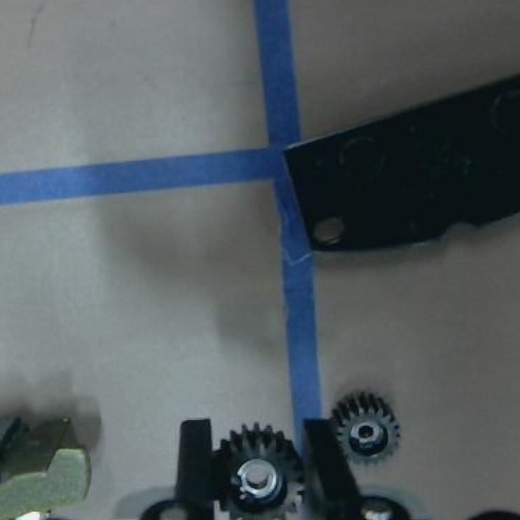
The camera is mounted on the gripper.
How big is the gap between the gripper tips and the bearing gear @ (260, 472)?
0.4 in
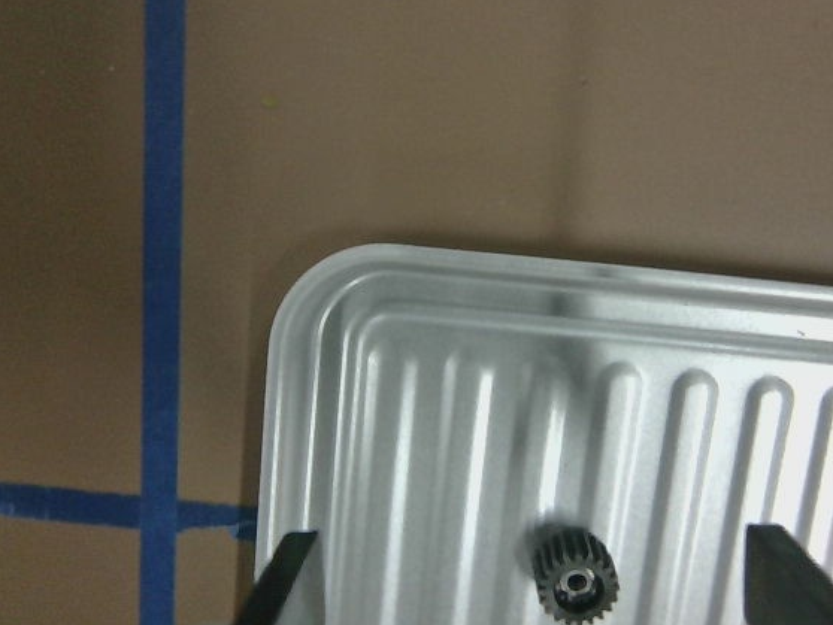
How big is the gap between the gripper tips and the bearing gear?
1.4 in
